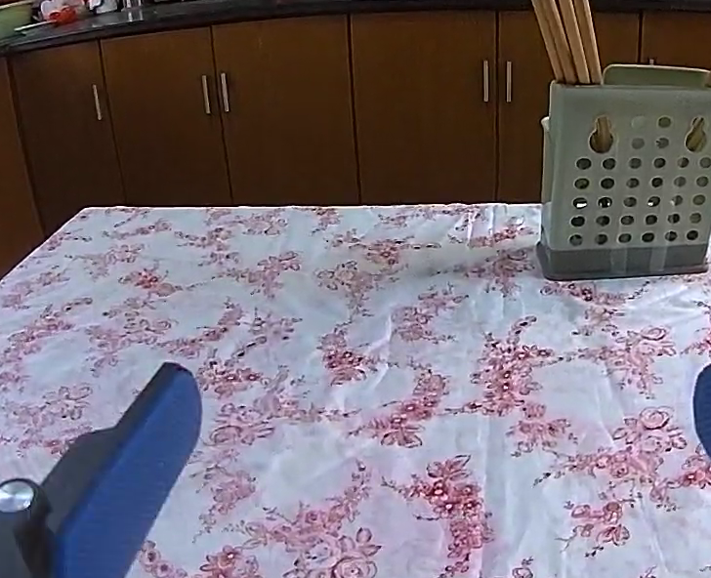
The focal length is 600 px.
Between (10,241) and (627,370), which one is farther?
(10,241)

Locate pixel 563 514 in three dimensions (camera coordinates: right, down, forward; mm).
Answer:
(87, 102, 241)

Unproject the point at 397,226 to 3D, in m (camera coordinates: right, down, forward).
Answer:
(0.036, -0.054, 0.512)

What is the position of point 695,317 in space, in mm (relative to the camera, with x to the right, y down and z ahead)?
(222, 25, 350)

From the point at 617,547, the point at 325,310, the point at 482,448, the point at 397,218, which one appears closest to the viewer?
the point at 617,547

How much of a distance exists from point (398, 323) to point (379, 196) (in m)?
1.292

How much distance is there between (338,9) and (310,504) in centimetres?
139.3

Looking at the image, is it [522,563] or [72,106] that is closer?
[522,563]

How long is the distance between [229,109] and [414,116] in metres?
0.515

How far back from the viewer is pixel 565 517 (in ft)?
0.782

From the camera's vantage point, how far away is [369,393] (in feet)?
1.078

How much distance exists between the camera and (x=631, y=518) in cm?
23.1

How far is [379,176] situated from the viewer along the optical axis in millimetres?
1617

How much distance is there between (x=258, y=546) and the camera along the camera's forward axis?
0.244 m

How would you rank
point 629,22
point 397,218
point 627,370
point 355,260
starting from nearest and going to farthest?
point 627,370, point 355,260, point 397,218, point 629,22

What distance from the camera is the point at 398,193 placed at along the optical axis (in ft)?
5.365

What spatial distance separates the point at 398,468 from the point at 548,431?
78mm

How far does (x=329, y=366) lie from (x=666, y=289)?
9.44 inches

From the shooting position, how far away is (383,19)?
1397 millimetres

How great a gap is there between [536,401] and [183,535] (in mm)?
191

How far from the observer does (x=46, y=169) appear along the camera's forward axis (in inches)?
70.24

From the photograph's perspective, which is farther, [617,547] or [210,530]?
[210,530]

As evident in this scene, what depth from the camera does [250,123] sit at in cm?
159.4
